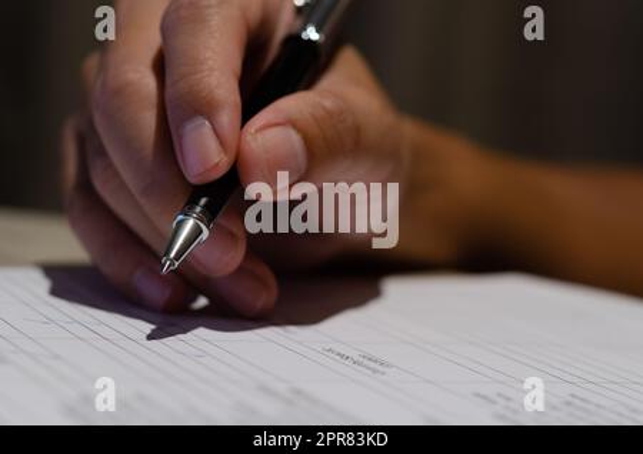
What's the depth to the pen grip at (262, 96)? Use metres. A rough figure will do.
0.34 metres
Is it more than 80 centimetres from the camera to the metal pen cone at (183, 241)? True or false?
false
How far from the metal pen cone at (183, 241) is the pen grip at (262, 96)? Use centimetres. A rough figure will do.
5 centimetres
